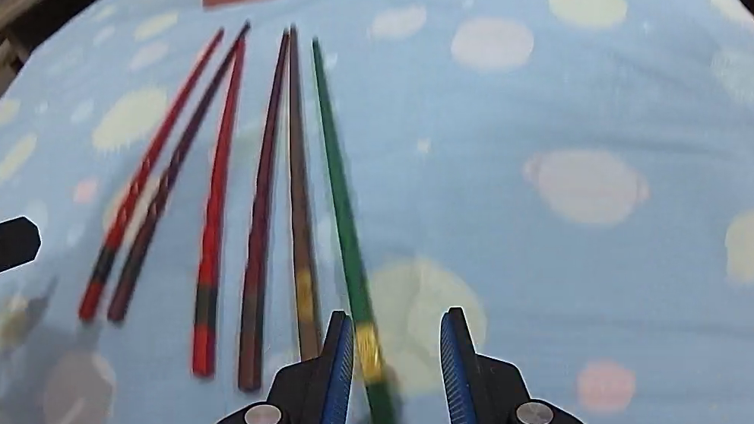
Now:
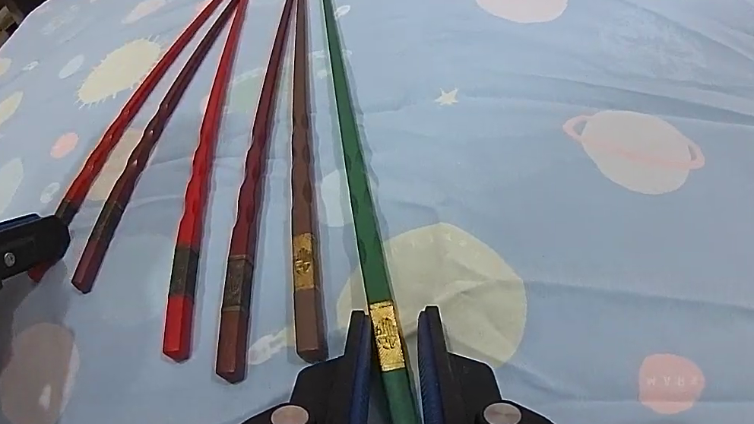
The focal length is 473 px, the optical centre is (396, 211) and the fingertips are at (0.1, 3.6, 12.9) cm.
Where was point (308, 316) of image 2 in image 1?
[310, 340]
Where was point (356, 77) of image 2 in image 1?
[343, 128]
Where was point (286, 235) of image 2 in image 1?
[289, 273]
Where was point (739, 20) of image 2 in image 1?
[696, 51]
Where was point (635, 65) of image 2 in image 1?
[593, 106]
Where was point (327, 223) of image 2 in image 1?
[322, 260]
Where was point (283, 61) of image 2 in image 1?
[279, 112]
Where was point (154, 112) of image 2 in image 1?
[168, 162]
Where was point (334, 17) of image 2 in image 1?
[324, 69]
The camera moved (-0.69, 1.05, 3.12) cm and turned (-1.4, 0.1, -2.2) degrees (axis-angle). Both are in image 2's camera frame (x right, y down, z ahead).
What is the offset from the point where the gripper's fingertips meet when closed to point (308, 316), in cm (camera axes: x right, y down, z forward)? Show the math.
In image 1: (310, 340)
Lens distortion: small
Corrected for the turn = (310, 340) rotated by (1.4, -0.1, 2.2) degrees = (305, 324)
Disparity in y = 324 - 316 = 8 px, too small to triangulate
Estimated depth ≈ 13.2 cm
Right of the camera = (x - centre x) × depth / focal length = (308 - 396) × 13.2 / 473 = -2.5 cm
Down from the camera = (y - centre y) × depth / focal length = (316 - 211) × 13.2 / 473 = 2.9 cm
From the fingertips = (right, down, depth) - fingertips = (-2.5, 2.9, 13.2) - (0.1, 3.6, 12.9) = (-2.6, -0.7, 0.3) cm
Is that point where the fingertips would close? maybe
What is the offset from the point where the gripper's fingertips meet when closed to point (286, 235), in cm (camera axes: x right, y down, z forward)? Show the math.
In image 1: (289, 273)
Lens distortion: small
Corrected for the turn = (289, 273) rotated by (1.4, -0.1, 2.2) degrees = (286, 257)
Disparity in y = 257 - 235 = 22 px
Pixels from centre = 257 - 211 = 46 px
Depth = (focal length × move down - pixels from centre × move ahead) / disparity = (473 × 1.05 - 46 × 3.12) / 22 = (496.65 - 143.52) / 22 = 353.13 / 22 = 16.1 cm
Right of the camera = (x - centre x) × depth / focal length = (286 - 396) × 16.1 / 473 = -3.7 cm
Down from the camera = (y - centre y) × depth / focal length = (235 - 211) × 16.1 / 473 = 0.8 cm
From the fingertips = (right, down, depth) - fingertips = (-3.7, 0.8, 16.1) - (0.1, 3.6, 12.9) = (-3.8, -2.8, 3.2) cm
Is that point where the fingertips would close? no
